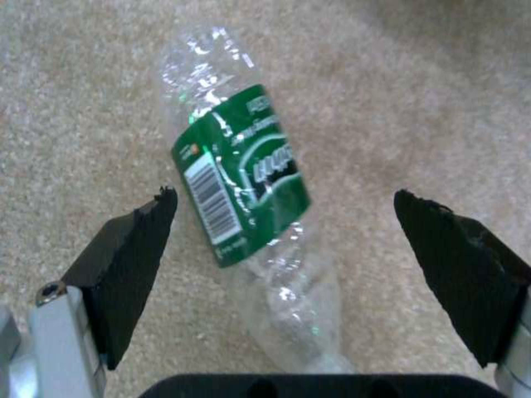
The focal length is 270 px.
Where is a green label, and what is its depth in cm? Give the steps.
Pixel: (233, 156)
Opposite edges: (192, 197), (292, 153)
Apparent span = √((292 − 192)² + (197 − 153)²) = 109 px
Physical span ≈ 5.4 cm
Depth = focal length × physical span ÷ apparent span = 270 × 5.4 ÷ 109 = 13.4 cm
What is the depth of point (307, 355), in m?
0.156
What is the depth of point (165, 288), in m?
0.167
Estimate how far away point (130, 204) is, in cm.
16.8
